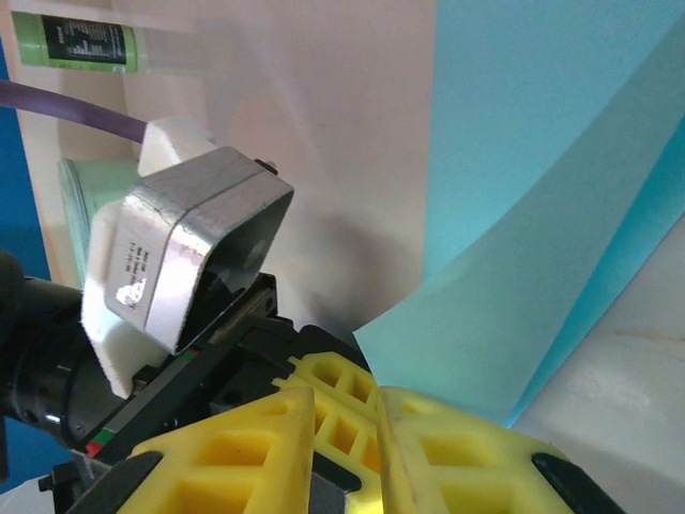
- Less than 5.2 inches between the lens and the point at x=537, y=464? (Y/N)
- Y
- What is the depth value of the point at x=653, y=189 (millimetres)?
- Its depth is about 81 millimetres.
